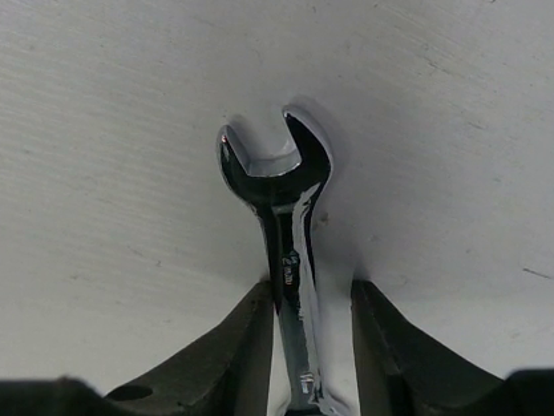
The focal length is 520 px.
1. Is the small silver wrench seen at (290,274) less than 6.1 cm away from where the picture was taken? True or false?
False.
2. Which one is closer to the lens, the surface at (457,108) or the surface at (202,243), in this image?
surface at (457,108)
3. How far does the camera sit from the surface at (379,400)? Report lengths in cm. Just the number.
7.8
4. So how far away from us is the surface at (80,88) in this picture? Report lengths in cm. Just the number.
10.7
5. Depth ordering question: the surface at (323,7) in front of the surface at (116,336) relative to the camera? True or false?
True.
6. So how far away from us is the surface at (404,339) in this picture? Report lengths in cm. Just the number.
9.5
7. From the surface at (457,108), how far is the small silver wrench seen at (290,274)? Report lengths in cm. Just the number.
5.8
